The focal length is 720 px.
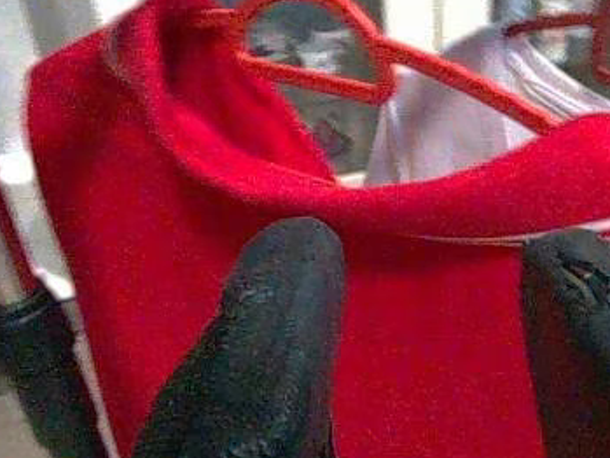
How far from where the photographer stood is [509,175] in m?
0.185

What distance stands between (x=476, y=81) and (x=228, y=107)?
10.2 centimetres

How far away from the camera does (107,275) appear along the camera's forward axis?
1.091ft

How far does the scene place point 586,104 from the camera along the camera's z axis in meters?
0.304

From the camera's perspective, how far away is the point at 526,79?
30.9 centimetres

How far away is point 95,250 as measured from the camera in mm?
329

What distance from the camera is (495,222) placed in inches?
7.52

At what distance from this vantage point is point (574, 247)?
0.084 meters

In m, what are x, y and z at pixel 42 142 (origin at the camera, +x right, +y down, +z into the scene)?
(-0.113, -0.038, 0.320)

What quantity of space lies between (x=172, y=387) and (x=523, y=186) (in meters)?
0.138

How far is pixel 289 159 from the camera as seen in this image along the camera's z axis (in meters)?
0.268

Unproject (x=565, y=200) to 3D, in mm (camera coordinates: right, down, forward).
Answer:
(69, -8, 183)

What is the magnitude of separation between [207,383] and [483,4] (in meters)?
0.793

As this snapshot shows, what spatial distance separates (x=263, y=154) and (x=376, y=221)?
0.077 m

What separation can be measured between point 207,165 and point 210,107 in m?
0.037

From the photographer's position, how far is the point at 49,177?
12.79 inches

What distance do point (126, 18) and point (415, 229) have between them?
0.450 feet

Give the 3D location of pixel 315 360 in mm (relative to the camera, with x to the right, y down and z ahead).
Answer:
(1, 13, 72)
